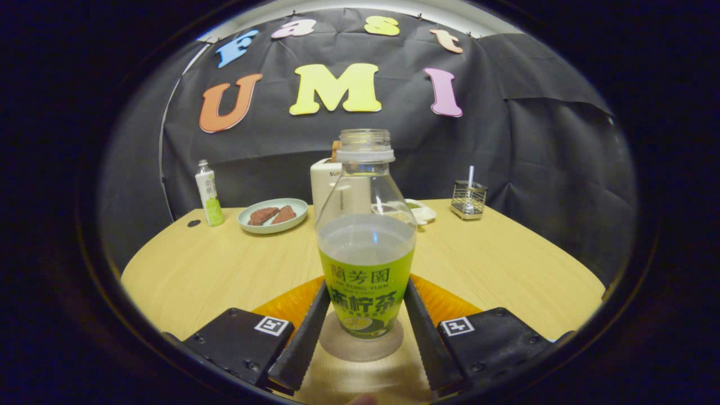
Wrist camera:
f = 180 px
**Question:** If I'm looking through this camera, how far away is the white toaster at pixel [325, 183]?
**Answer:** It's about 326 mm away.

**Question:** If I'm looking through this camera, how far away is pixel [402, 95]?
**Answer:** It's about 543 mm away.

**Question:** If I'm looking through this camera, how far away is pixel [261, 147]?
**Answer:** It's about 526 mm away.

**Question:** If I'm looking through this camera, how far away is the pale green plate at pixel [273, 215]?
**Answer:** It's about 453 mm away.

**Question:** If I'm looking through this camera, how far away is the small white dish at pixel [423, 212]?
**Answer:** It's about 453 mm away.

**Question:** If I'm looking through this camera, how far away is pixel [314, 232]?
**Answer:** It's about 407 mm away.

